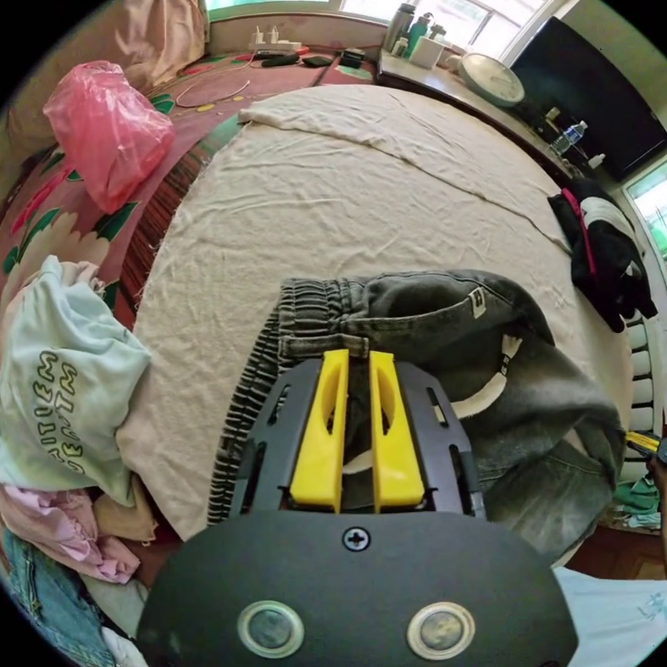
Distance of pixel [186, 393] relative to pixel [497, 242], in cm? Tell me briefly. Estimated: 54.4 centimeters.
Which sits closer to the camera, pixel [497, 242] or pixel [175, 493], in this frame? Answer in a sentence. The nearer one is pixel [175, 493].
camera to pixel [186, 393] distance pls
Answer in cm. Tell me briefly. Estimated at 22.6 centimeters.
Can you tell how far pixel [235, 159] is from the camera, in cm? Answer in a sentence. It's 32.0 centimeters away.
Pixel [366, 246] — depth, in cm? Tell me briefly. Maybe 30.9 centimeters.
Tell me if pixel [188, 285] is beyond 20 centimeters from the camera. Yes
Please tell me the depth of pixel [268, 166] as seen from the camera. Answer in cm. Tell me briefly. 32.5 centimeters.
